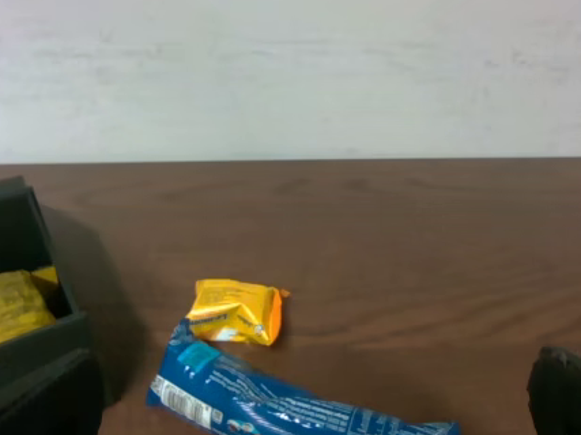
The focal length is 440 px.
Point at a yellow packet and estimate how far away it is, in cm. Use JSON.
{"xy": [233, 316], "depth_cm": 31.1}
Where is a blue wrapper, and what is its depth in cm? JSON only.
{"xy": [297, 430], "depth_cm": 22.5}
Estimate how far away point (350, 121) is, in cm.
59.4
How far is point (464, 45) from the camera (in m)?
0.552
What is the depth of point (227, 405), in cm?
23.6
